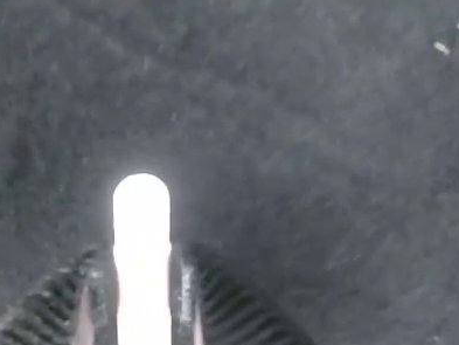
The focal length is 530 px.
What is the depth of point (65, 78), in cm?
10.6
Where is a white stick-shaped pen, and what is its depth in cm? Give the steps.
Location: (143, 288)
Edges: (117, 325), (171, 323)
Span in pixels = sqrt((171 - 117)**2 + (325 - 323)**2) = 54 px
Actual span ~ 1.3 cm
Distance = focal length * actual span / span in pixels = 530 * 1.3 / 54 = 12.8 cm
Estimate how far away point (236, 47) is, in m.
0.103
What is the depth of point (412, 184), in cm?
11.4
